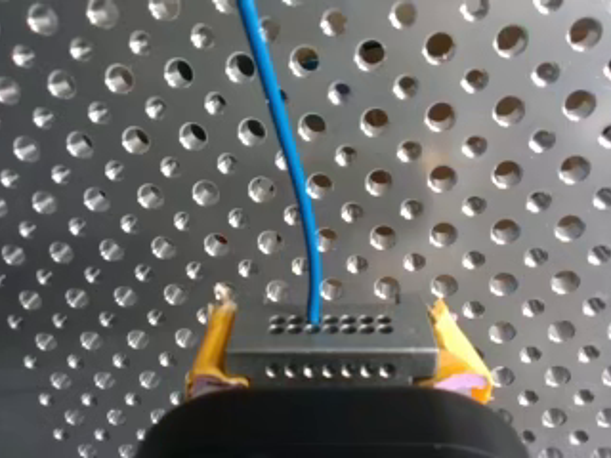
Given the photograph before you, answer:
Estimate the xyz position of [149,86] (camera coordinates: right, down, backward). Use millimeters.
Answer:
(-50, -45, -187)

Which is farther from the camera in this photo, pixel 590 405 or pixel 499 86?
pixel 590 405

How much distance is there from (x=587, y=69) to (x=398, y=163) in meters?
0.060

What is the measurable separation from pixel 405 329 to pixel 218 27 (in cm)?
11.1

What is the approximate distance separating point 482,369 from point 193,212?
121mm

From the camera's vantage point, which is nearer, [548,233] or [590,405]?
[548,233]

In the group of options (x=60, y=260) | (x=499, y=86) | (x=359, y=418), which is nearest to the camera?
(x=359, y=418)

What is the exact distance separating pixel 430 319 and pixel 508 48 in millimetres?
92

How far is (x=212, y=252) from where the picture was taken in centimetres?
21.0

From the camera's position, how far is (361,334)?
0.375 feet

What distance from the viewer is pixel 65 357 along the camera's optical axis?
0.788 feet

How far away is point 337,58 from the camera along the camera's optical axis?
0.573 ft

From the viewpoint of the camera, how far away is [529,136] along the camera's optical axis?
0.176 meters

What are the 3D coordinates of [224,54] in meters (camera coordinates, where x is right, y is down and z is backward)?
(-0.025, -0.053, -0.179)

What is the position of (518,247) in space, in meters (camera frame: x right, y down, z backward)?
(0.071, 0.006, -0.191)

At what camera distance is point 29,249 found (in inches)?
8.65

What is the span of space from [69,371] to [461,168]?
0.585 ft

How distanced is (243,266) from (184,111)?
0.059 metres

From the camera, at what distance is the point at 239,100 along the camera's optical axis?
184 millimetres

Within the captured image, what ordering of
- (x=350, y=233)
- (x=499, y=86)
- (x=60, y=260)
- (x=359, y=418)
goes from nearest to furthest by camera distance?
1. (x=359, y=418)
2. (x=499, y=86)
3. (x=350, y=233)
4. (x=60, y=260)

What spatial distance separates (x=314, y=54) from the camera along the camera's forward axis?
6.99 inches

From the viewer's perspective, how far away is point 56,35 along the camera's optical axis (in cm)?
18.4
